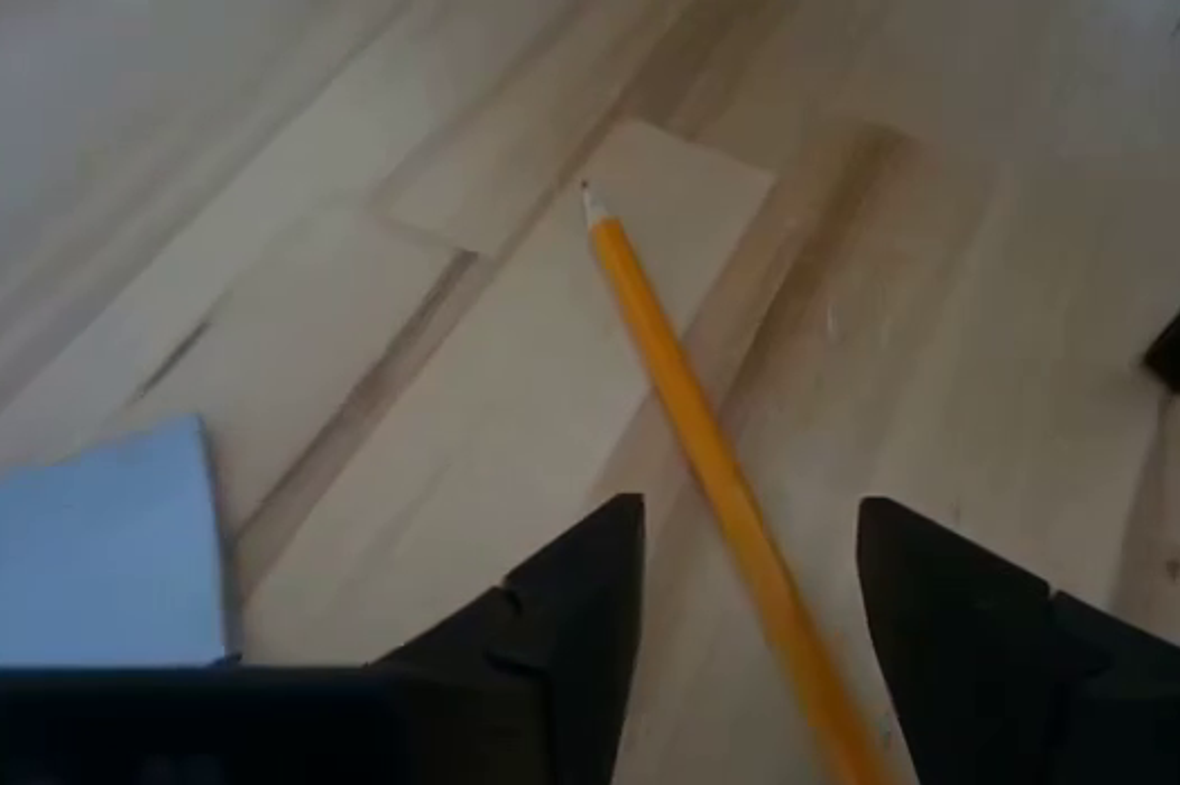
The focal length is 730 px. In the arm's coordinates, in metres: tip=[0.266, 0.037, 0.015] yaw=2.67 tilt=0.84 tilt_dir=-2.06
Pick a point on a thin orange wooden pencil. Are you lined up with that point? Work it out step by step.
Thin orange wooden pencil: at (703, 458)
Where the gripper would land if lowered vertically: (751, 575)
Error right in the image ≈ -0.009 m
Error up in the image ≈ 0.021 m
Image right, in the arm's axes = (cos(yaw), sin(yaw)) = (cos(2.67), sin(2.67)) = (-0.891, 0.454)
Image up, in the arm's axes = (-sin(yaw), cos(yaw)) = (-0.454, -0.891)
Move = error right · image right + error up · image up = -0.009 · (-0.891, 0.454) + 0.021 · (-0.454, -0.891) = (-0.002, -0.023) m
New position = tip + move = (0.266, 0.037) + (-0.002, -0.023) = (0.264, 0.014) m
Distance to move = √((-0.002)² + (-0.023)²) = 0.023 m
Lined up (within 0.02 m)? 0.023 ≥ 0.02, so no
